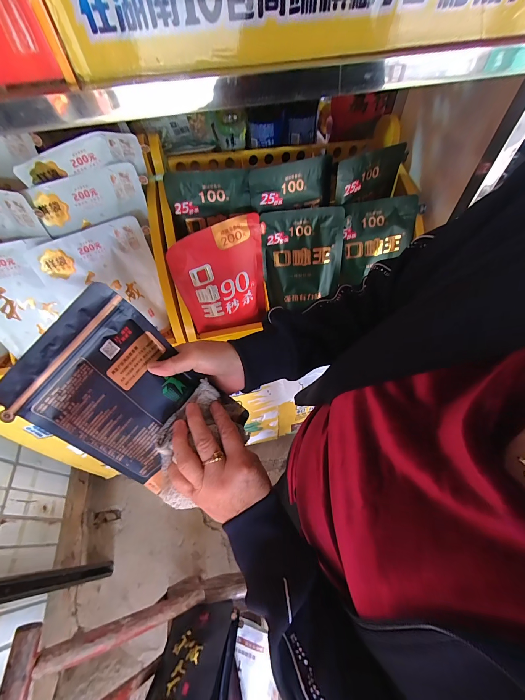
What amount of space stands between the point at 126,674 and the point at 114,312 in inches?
46.47

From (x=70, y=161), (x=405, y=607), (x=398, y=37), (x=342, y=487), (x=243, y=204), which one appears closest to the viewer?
(x=405, y=607)

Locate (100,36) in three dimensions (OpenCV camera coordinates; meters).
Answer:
(-0.141, -0.274, 0.246)

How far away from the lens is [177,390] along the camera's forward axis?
12.61 inches

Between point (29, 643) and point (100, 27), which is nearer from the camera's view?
point (100, 27)

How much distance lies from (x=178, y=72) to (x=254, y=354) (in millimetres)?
291

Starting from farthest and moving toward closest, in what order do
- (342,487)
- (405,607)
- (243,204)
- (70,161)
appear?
(243,204), (70,161), (342,487), (405,607)

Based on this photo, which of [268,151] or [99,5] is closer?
[99,5]

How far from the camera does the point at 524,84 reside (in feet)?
1.13

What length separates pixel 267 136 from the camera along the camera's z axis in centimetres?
63.0

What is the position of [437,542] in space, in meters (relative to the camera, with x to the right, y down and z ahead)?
(0.097, 0.106, 0.156)

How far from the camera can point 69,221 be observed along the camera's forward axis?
1.495 feet

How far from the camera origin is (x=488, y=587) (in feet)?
0.43

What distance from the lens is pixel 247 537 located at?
0.27 m

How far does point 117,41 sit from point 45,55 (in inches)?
2.46

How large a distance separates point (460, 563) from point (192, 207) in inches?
21.33

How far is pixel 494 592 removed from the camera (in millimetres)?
128

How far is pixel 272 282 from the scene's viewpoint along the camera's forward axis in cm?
56.2

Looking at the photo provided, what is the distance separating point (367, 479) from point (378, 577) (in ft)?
0.18

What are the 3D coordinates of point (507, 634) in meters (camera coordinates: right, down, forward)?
(0.104, 0.121, 0.120)

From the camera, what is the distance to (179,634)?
26.37 inches

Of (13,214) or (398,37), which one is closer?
(398,37)

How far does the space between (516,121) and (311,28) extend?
0.976 feet
